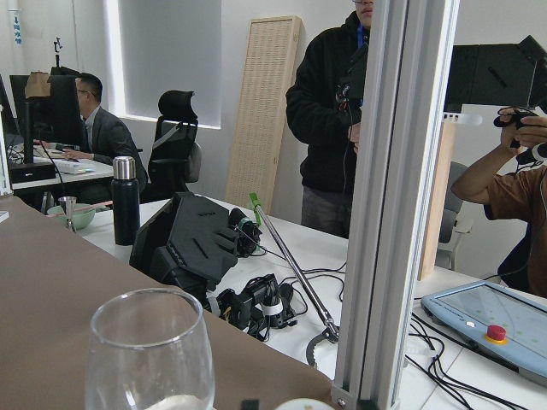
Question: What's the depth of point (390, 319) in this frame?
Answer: It's 0.379 m away.

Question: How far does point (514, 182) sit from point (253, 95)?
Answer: It's about 1.853 m.

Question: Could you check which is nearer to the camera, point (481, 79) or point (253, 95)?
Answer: Point (481, 79) is closer.

